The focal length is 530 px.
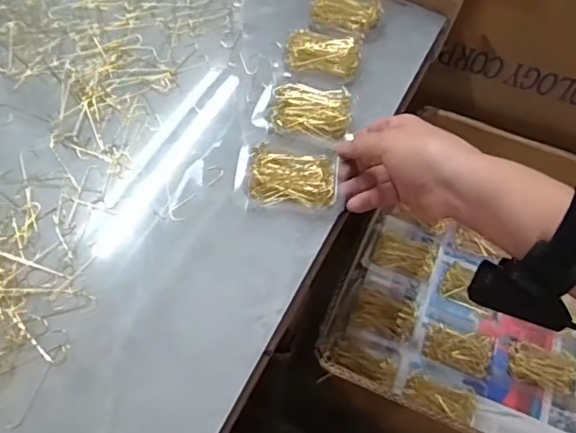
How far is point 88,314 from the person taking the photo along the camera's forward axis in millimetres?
400

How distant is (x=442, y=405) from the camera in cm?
56.3

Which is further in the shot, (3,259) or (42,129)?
(42,129)

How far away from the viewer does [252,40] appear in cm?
54.1

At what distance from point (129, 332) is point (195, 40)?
305 mm

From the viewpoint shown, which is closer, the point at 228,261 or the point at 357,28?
the point at 228,261

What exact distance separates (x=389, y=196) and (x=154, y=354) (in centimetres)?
22.9

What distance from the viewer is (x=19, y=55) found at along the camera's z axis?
1.698 ft

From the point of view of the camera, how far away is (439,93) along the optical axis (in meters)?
0.714

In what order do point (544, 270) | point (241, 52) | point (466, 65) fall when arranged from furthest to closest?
point (466, 65)
point (241, 52)
point (544, 270)

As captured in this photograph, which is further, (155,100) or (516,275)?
(155,100)

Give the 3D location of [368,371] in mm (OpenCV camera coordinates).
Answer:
(88, 169, 578)

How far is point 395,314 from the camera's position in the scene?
615 millimetres

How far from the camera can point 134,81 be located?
509 millimetres

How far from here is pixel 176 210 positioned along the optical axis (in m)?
0.444

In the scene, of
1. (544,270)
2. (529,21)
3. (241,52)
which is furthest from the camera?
(529,21)

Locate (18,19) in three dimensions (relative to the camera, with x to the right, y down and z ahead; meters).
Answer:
(-0.276, -0.201, 0.538)

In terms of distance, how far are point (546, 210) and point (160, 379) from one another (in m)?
0.293

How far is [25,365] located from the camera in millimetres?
381

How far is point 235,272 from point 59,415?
16.1 centimetres

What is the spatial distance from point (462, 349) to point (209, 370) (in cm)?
33.1

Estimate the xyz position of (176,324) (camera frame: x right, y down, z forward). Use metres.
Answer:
(-0.085, 0.083, 0.403)

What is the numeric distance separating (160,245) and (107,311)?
66 mm
